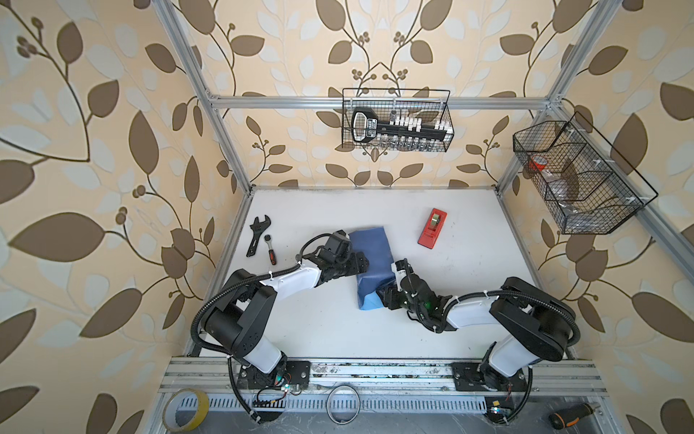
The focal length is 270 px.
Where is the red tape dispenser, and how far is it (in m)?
(432, 226), 1.025 m
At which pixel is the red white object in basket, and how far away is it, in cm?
(539, 164), 82.1 cm
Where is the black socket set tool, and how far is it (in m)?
(366, 126), 0.854 m
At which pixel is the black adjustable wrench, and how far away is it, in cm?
(258, 226), 108.3 cm
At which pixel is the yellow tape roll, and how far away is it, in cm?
(203, 403), 72.1 cm
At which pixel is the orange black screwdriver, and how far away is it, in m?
(560, 419), 0.667 m
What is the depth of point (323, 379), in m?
0.76
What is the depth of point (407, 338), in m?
0.82
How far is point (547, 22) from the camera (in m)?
0.76
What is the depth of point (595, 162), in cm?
72.9
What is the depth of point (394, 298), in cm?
80.5
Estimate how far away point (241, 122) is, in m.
1.01
